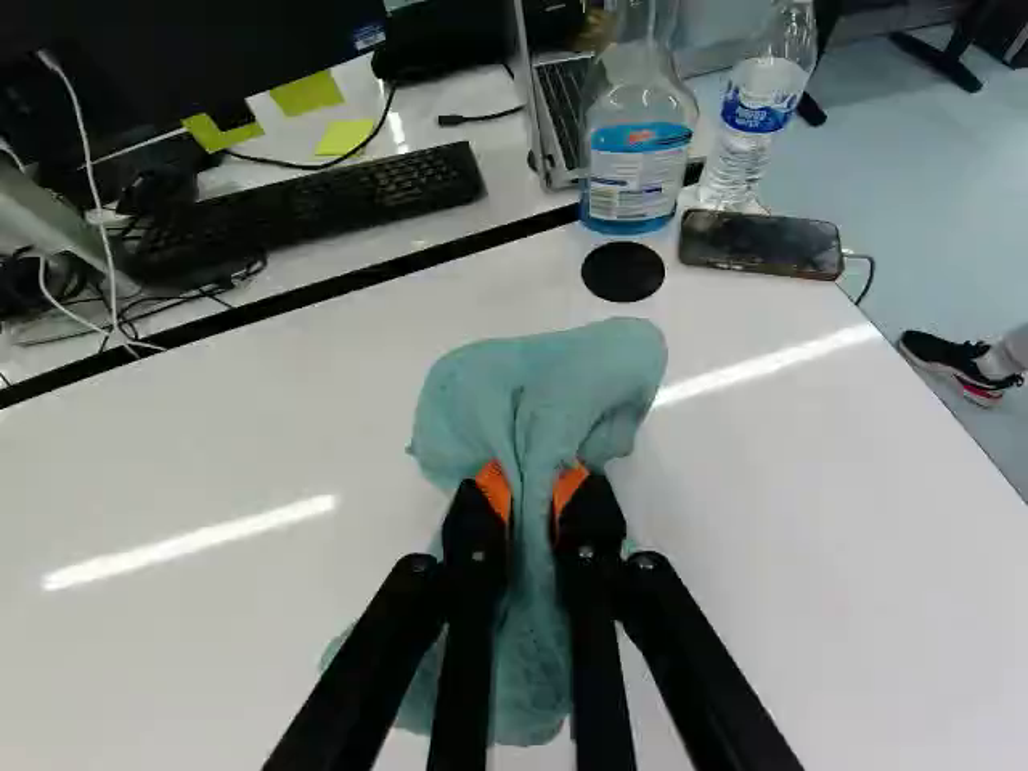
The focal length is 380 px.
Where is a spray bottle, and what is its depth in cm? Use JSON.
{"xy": [633, 159], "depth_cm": 36.7}
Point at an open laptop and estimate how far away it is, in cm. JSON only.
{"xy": [561, 100], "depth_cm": 54.7}
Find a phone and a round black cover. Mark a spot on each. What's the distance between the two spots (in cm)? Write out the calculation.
Phone: at (758, 244), depth ≈ 40.9 cm
Round black cover: at (624, 272), depth ≈ 42.3 cm
Offset in the image plane ≈ 14.4 cm
Depth offset = 42.3 - 40.9 = 1.4 cm
Distance = sqrt(offset in the image plane^2 + depth offset^2) = sqrt(14.4^2 + 1.4^2) = 14.5 cm
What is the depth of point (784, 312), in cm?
38.1
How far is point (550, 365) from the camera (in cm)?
15.8
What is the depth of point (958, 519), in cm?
28.4
